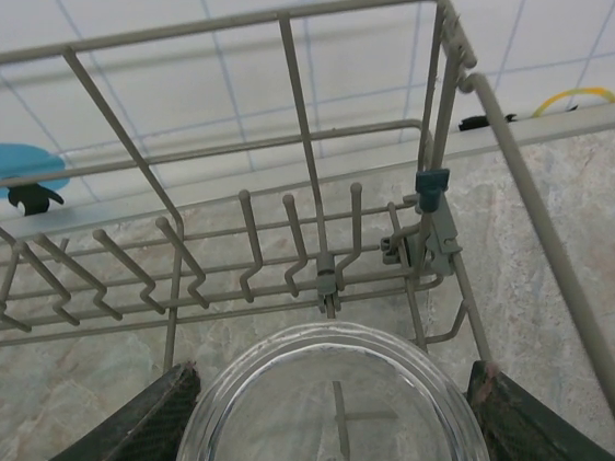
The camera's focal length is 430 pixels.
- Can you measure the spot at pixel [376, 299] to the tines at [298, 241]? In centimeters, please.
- Roughly 6.3 centimeters in a straight line.
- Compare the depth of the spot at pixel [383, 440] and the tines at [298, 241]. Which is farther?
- the tines at [298, 241]
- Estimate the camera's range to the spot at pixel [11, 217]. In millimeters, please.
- I'd estimate 376 millimeters.
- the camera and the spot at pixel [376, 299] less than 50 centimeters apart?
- yes
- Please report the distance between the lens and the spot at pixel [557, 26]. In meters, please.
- I'd say 0.298 meters.
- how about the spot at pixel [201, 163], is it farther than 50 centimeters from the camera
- no
